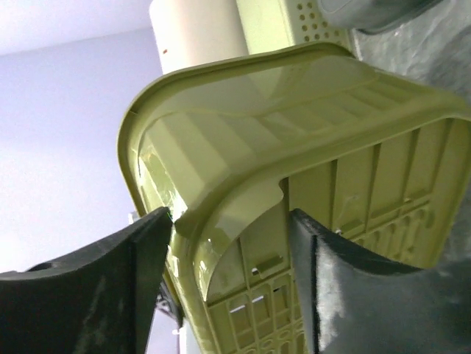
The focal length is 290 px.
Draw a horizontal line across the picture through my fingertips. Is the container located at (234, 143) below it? No.
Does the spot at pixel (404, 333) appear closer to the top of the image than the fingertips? No.
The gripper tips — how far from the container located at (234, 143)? Close to 40 millimeters.
